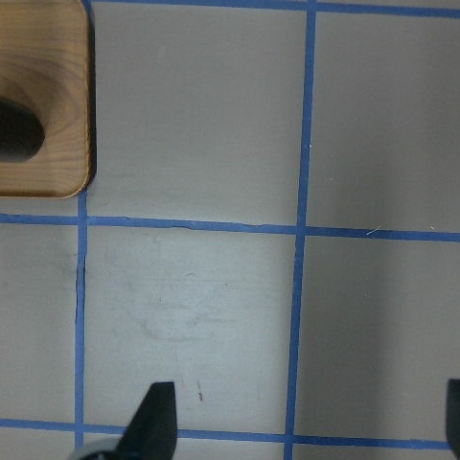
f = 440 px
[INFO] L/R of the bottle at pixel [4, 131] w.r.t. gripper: Left
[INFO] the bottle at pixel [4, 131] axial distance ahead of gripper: 0.27 meters
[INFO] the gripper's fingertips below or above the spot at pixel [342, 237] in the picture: Below
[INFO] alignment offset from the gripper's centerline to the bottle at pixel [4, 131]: Left: 0.26 meters, up: 0.12 meters
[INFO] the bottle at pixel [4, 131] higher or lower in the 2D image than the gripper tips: Higher
